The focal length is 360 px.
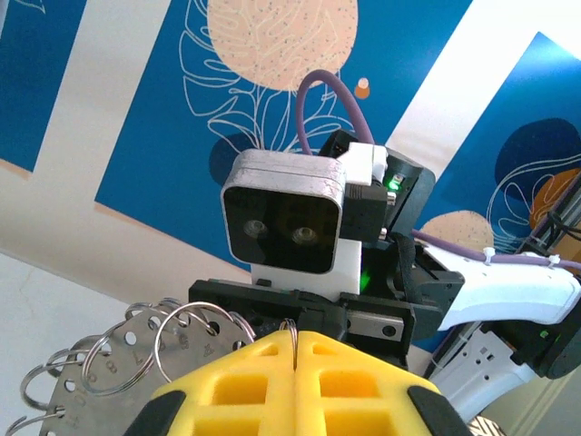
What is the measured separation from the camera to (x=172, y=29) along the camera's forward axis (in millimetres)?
561

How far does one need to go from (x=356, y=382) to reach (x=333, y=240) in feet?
0.218

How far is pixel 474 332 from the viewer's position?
17.14 inches

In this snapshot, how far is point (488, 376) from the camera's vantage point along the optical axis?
0.410m

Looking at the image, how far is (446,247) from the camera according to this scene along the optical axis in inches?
13.01

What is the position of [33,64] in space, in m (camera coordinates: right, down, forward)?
(-0.415, -0.245, 0.569)

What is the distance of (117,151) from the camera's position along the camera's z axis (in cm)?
62.1

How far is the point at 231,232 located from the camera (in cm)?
14.0

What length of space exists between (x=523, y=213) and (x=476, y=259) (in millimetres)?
459

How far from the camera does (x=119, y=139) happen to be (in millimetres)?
614

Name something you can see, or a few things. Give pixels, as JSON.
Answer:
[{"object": "round tag", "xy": [100, 381]}]

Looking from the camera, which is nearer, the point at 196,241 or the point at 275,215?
the point at 275,215

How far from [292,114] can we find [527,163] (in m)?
0.446

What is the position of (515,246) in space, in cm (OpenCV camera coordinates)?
(45.3, 5.9, 71.6)

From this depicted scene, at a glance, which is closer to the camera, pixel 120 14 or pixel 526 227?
pixel 120 14

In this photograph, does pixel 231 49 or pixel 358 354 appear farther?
pixel 231 49

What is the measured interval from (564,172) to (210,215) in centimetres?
67.1

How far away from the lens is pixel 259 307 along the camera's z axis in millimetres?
153
